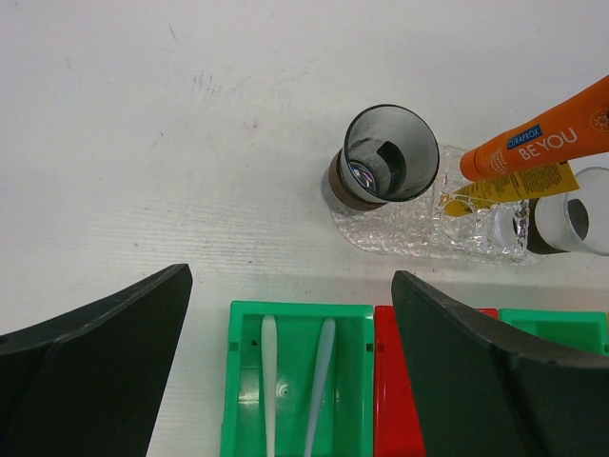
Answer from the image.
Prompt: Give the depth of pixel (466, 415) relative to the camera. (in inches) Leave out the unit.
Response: 3.2

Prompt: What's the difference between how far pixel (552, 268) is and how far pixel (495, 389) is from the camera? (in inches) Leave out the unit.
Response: 15.0

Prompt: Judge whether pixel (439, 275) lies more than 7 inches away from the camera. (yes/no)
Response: Yes

